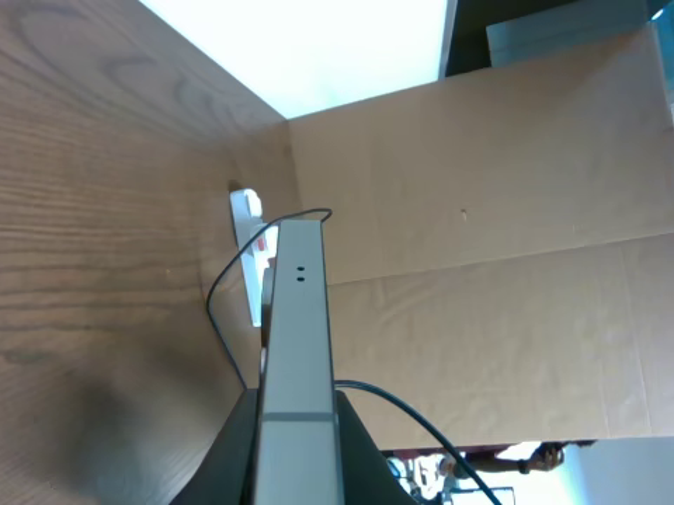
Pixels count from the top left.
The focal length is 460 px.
What's the depth to the cardboard wall located at (500, 267)? Tell me briefly.
Depth: 102.0 cm.
Find the distance between the point at (32, 320) and the camera. Tell me briefly.
It's 29.9 cm away.
Find the distance between the cardboard wall located at (500, 267) and the point at (406, 436). Tell me briefly.
44.4 cm
Find the difference in distance from the camera, the point at (313, 124) versus the point at (9, 400). Tell me briefly.
Close to 82.8 cm.
How far is the point at (80, 205) from me, looking through this camera? Tell me briefly.
Close to 36.4 cm.
Tell me if the point at (145, 459) is farther away than the point at (590, 97).
no
Give me the depth of the point at (406, 436). Tell me briefly.
It's roughly 106.6 cm from the lens.
how far is it the point at (80, 205) to the point at (32, 320)
Tell me briefly.
My estimate is 10.8 cm.
